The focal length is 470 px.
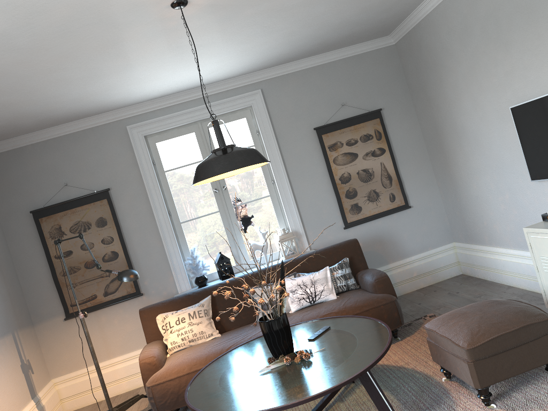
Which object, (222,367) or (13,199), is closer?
(222,367)

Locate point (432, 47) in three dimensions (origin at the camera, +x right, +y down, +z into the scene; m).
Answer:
(1.52, -1.48, 4.55)

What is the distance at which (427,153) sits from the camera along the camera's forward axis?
17.3 ft

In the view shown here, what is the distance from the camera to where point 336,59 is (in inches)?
203

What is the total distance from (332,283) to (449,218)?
186 centimetres

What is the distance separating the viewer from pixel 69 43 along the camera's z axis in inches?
116

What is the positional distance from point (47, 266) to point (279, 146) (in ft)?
8.66

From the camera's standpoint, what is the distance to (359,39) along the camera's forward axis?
494cm

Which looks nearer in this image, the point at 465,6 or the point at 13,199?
the point at 465,6

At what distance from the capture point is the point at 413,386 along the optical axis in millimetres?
3089

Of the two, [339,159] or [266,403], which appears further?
[339,159]

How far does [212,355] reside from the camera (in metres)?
3.67

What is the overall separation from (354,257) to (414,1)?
2383 mm

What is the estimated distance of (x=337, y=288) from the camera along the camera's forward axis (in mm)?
4241

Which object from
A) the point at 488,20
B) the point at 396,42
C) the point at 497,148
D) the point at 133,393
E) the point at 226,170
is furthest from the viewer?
the point at 396,42

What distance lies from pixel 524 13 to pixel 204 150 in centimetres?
309

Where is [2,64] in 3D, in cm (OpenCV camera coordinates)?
(-169, -86, 295)

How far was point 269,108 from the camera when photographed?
505 centimetres

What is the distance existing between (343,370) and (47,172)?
3.66 meters

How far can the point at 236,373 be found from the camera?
2.91 m

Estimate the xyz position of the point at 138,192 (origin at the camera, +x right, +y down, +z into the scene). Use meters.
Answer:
(-1.39, -0.10, 4.86)

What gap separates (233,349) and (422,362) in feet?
4.43

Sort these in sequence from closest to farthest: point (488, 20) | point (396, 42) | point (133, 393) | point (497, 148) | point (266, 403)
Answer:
point (266, 403) < point (488, 20) < point (497, 148) < point (133, 393) < point (396, 42)
